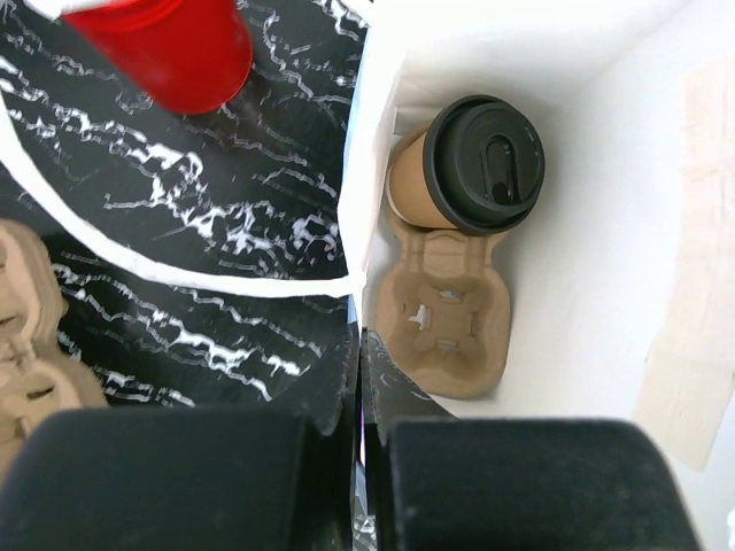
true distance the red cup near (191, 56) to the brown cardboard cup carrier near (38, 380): 26.6 centimeters
